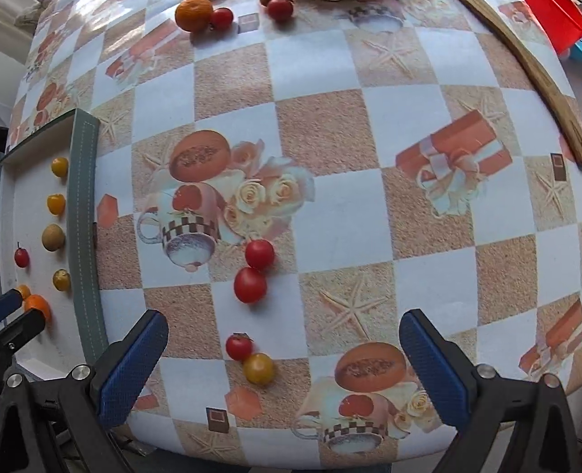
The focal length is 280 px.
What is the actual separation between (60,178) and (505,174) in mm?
420

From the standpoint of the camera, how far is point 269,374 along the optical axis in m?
0.175

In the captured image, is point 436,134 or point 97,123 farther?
point 97,123

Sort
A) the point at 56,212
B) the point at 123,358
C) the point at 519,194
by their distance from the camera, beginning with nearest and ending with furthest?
the point at 123,358 → the point at 519,194 → the point at 56,212

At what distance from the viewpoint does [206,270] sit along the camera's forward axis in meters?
0.198

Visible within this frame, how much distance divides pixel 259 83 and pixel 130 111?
0.127 meters

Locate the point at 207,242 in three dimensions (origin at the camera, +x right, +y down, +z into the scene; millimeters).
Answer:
(-61, 5, 198)

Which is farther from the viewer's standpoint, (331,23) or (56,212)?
(56,212)

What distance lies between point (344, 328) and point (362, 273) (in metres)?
0.040

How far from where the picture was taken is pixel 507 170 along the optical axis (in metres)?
0.164

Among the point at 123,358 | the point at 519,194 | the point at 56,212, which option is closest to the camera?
the point at 123,358

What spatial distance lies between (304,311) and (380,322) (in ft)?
0.178

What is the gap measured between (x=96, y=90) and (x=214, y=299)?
0.852 feet

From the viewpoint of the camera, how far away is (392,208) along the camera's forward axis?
0.587 feet

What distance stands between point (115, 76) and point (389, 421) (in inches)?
16.17

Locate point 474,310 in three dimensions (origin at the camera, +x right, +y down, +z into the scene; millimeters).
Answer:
(138, 56, 169)

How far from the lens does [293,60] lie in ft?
0.617

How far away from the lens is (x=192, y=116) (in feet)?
0.655

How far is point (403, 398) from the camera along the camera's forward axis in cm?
17.3

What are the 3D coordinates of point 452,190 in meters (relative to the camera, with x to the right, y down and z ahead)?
(0.116, -0.032, 0.172)

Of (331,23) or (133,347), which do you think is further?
(331,23)

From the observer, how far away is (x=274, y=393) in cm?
19.0

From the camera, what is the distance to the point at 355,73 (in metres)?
0.181
